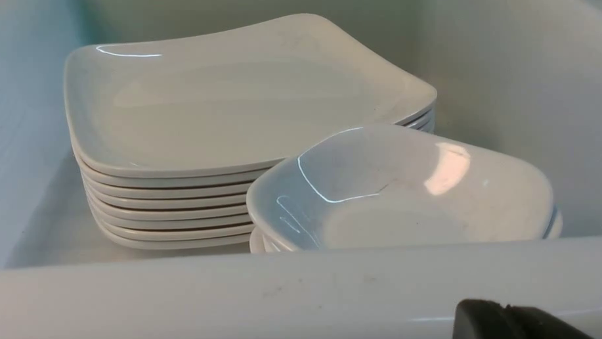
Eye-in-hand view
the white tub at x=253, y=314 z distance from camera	131 millimetres
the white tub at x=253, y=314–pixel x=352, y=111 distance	298 millimetres
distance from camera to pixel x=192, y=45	505 millimetres
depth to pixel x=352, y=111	416 millimetres
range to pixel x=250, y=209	251 millimetres
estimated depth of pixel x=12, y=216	379 millimetres
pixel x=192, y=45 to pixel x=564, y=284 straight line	418 millimetres
